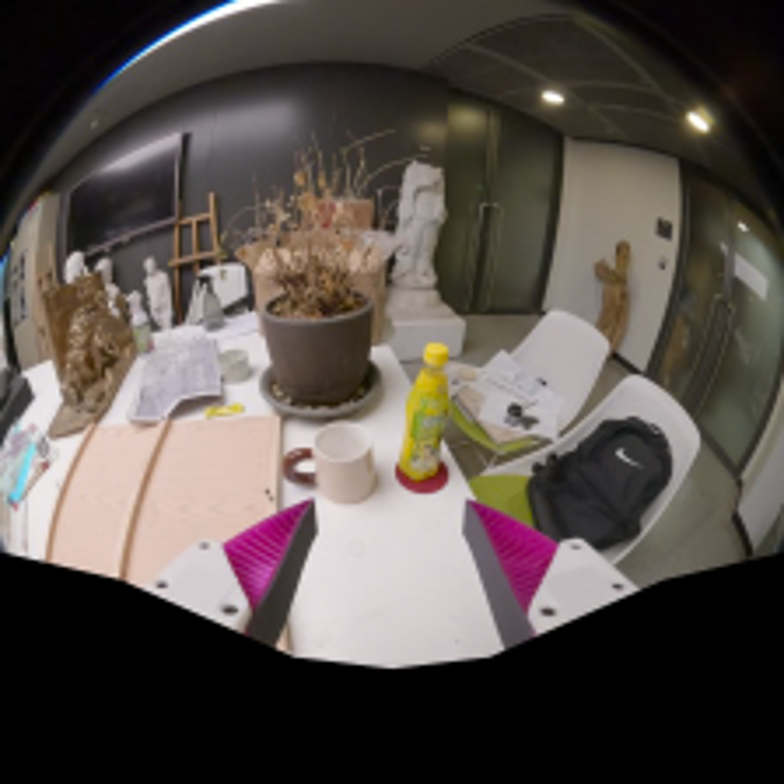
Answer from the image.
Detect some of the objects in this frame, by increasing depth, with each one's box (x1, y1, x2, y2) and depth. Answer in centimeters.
yellow bottle: [399, 343, 448, 483]; 40.3 cm
white mug: [284, 420, 374, 504]; 49.0 cm
red coaster: [396, 462, 448, 494]; 49.5 cm
potted dried plant: [262, 231, 374, 406]; 51.0 cm
black backpack: [528, 416, 672, 550]; 63.3 cm
white chair: [452, 308, 609, 466]; 113.6 cm
white statue: [144, 256, 172, 329]; 181.8 cm
wooden easel: [168, 192, 220, 322]; 193.4 cm
white statue: [392, 161, 448, 290]; 195.1 cm
wooden statue: [595, 242, 630, 350]; 249.4 cm

